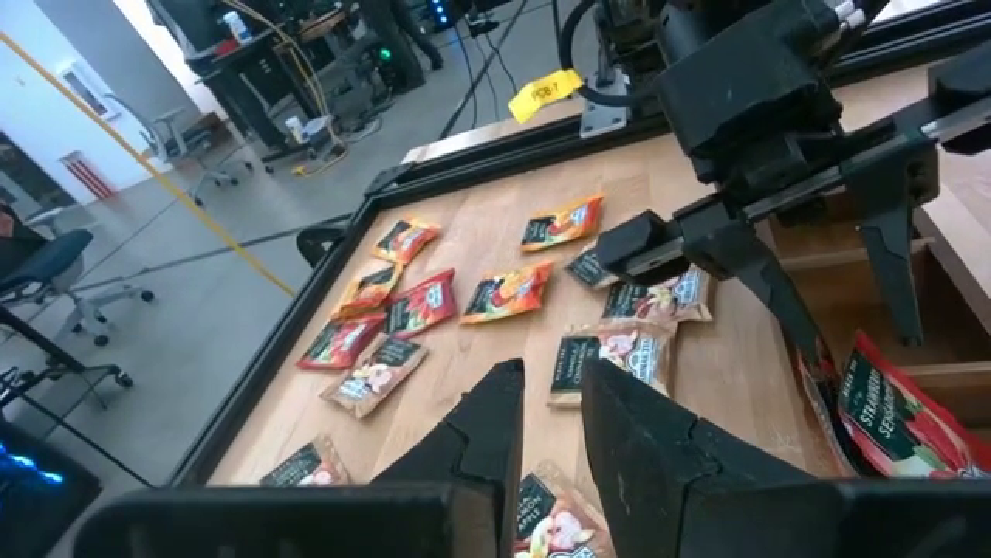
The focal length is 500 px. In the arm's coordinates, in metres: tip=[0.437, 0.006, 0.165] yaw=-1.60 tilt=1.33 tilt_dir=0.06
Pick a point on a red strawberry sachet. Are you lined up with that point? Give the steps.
Red strawberry sachet: pixel (909, 436)
Going straight down, the gripper lands: below the picture
Error right in the picture: about 0.103 m
Error up in the picture: about 0.035 m
Picture right, in the arm's axes = (cos(yaw), sin(yaw)) = (cos(-1.60), sin(-1.60)) = (-0.029, -1.000)
Picture up, in the arm's axes = (-sin(yaw), cos(yaw)) = (1.000, -0.029)
Move = error right * picture right + error up * picture up = 0.103 * (-0.029, -1.000) + 0.035 * (1.000, -0.029) = (0.032, -0.104) m
Goal = tip + move = (0.437, 0.006) + (0.032, -0.104) = (0.469, -0.098) m
Distance to move = sqrt(0.032^2 + (-0.104)^2) = 0.109 m
Lined up (within 0.02 m)? 0.109 >= 0.02, so no
